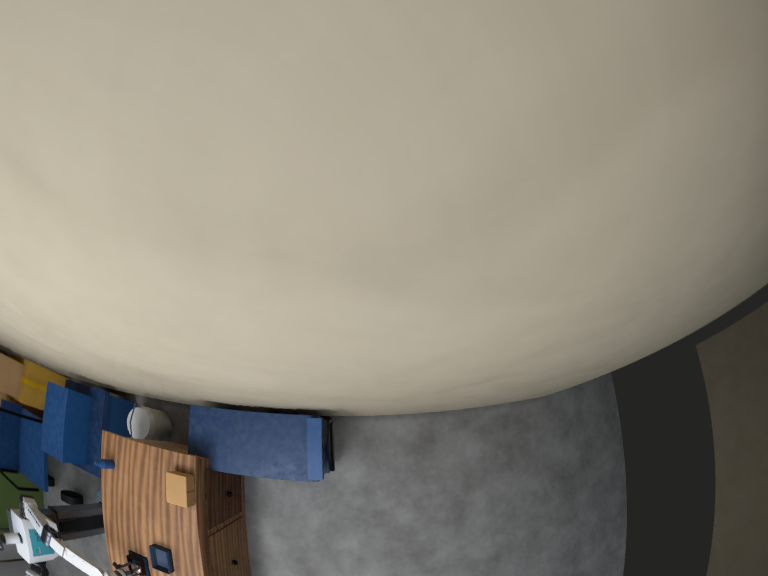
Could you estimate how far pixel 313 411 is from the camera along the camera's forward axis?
5.600 feet

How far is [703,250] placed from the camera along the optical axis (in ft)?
0.86

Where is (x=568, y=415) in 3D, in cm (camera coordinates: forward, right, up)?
(218.5, 172.2, -119.0)

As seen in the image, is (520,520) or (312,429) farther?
(520,520)

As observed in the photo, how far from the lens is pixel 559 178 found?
0.597 feet

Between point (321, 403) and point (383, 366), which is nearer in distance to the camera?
point (383, 366)

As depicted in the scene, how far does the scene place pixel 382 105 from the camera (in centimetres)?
13.8

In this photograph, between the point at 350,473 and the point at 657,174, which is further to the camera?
the point at 350,473

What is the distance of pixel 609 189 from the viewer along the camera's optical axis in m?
0.19

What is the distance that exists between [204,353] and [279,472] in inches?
45.65

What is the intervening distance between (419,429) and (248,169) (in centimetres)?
227.4

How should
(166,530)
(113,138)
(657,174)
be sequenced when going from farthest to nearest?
1. (166,530)
2. (657,174)
3. (113,138)

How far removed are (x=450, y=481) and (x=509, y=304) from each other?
213.6 cm

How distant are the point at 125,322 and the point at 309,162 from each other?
499 millimetres

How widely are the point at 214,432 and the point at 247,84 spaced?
1.79 m

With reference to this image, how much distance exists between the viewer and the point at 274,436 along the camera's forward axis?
139.5cm

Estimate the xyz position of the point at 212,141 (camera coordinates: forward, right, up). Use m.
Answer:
(0.143, -0.105, 0.090)

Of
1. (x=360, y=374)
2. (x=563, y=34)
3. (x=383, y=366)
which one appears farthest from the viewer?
(x=360, y=374)

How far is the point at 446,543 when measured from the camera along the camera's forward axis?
5.324ft

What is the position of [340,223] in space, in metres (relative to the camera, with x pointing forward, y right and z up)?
(0.223, -0.034, 0.050)

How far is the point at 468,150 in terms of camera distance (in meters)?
0.17

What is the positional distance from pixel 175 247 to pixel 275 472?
1.54m

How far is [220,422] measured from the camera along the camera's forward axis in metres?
1.38
